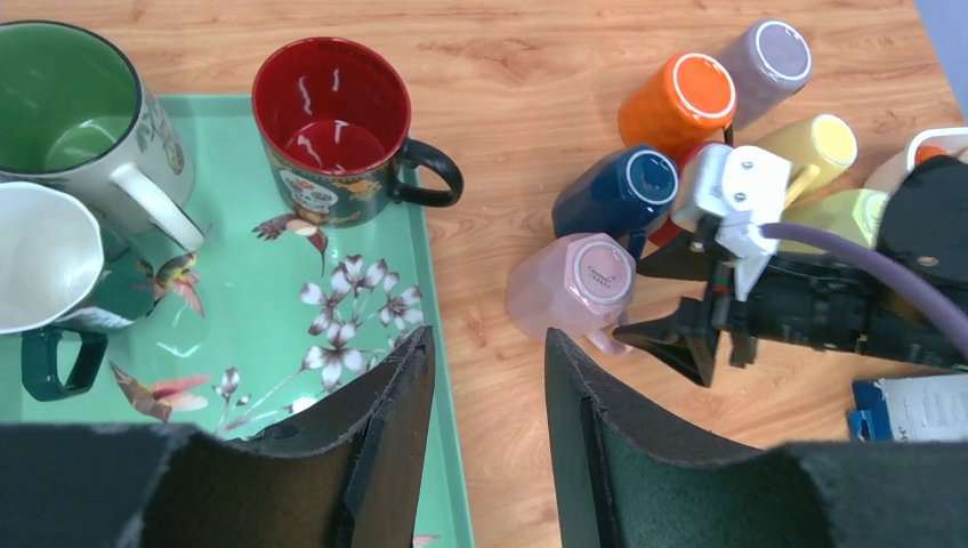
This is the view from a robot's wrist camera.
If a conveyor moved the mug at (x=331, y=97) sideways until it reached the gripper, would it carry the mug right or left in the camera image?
right
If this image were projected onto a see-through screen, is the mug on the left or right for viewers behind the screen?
right
